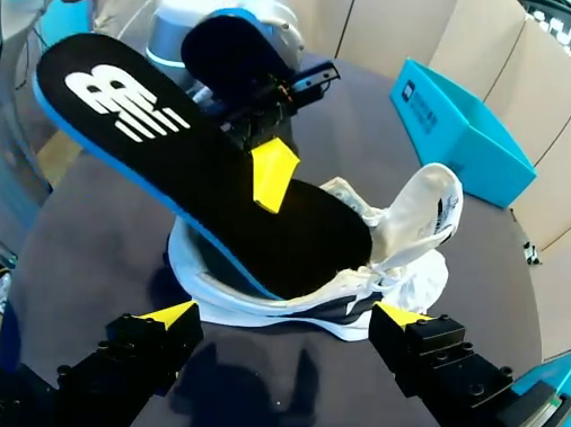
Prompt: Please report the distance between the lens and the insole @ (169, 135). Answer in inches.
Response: The depth is 3.3 inches.

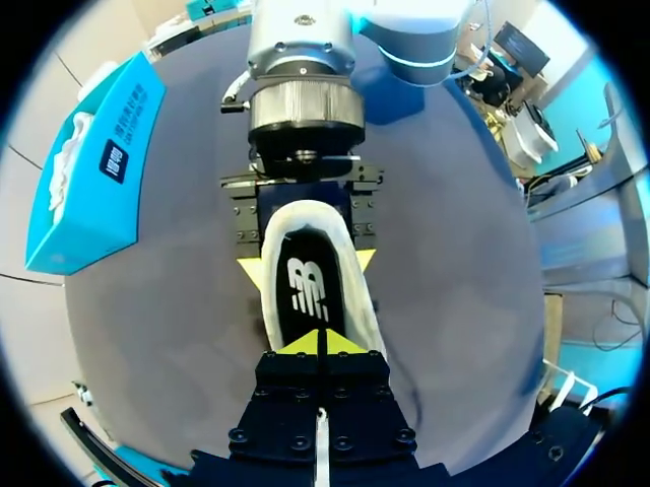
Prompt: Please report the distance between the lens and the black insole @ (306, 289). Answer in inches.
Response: The depth is 7.3 inches.

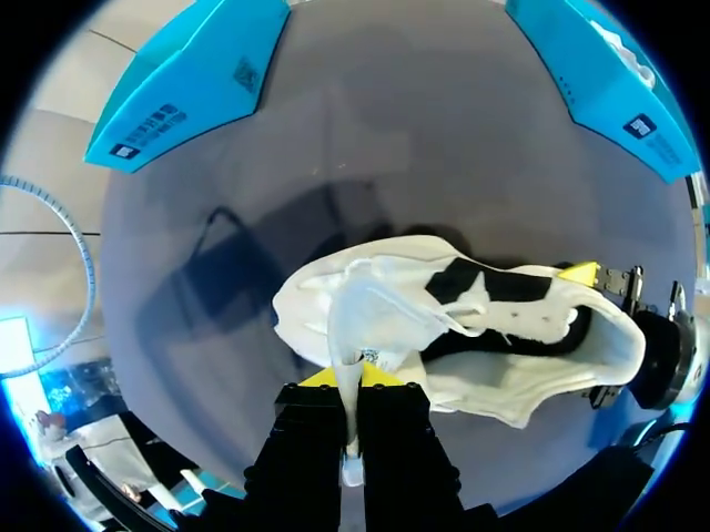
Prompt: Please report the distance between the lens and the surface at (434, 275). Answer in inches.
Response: The depth is 5.5 inches.

